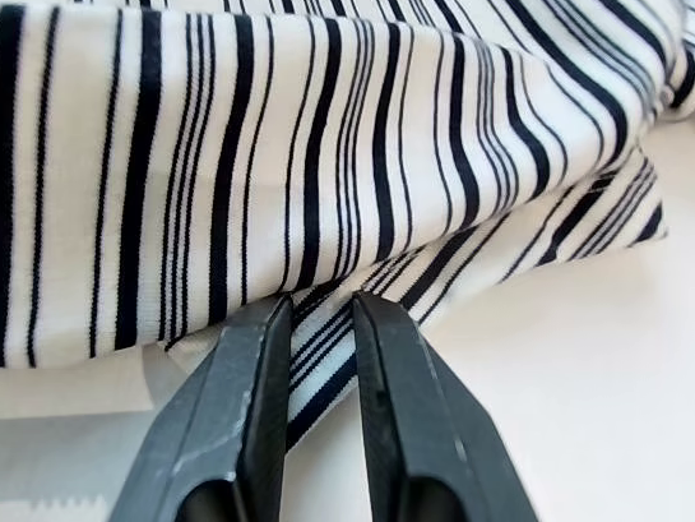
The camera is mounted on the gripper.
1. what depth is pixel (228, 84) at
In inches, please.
3.2
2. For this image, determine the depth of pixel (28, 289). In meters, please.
0.072
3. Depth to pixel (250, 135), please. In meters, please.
0.087
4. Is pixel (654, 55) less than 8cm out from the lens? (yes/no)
No
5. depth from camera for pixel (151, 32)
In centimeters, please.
7.3
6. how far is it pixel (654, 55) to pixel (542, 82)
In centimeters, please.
3.5
